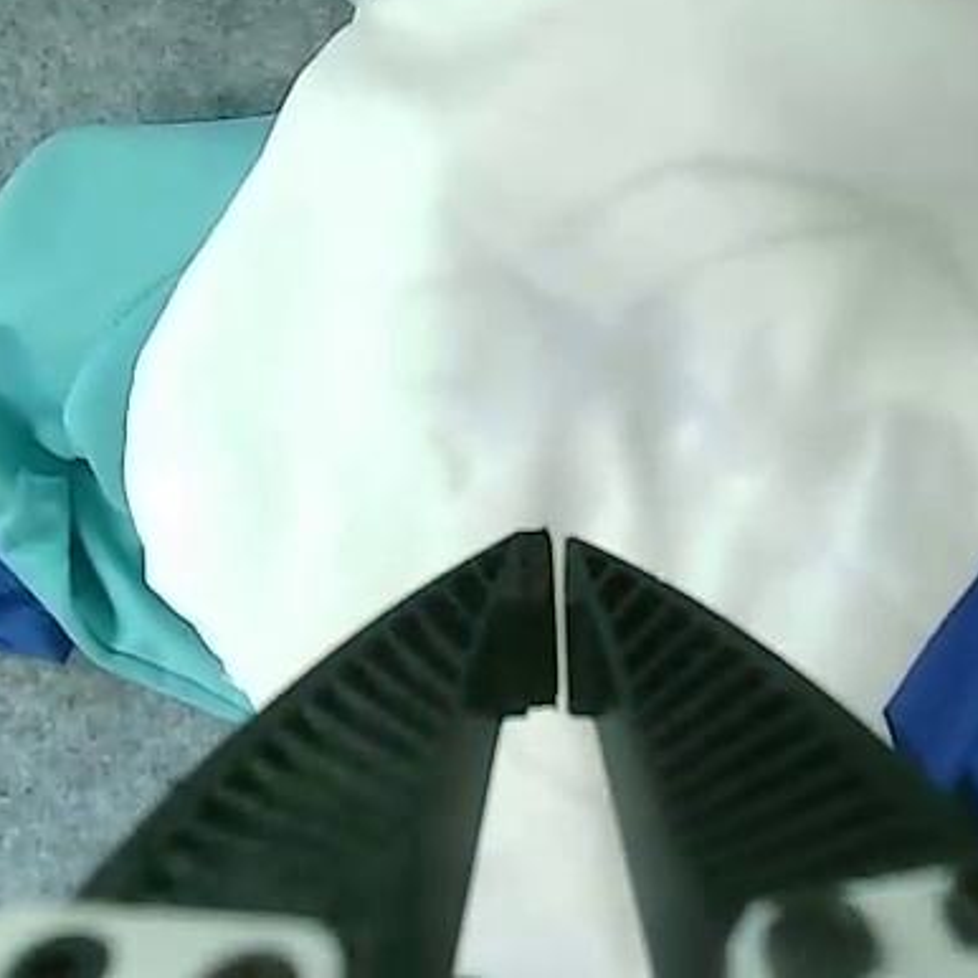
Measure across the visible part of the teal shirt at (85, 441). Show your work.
Actual size ≈ 11.5 cm
Edge pixels: (78, 646), (98, 127)
Size in the image = √((98 − 78)² + (646 − 127)²) = 519 px
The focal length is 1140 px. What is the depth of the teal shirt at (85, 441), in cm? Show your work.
Depth = focal length × actual size / size in the image = 1140 × 11.5 / 519 = 25.3 cm
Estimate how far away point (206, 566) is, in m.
0.22
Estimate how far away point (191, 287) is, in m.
0.22
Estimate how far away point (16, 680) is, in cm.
30.6
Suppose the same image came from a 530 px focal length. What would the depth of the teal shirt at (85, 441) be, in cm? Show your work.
Depth = focal length × actual size / size in the image = 530 × 11.5 / 519 = 11.7 cm
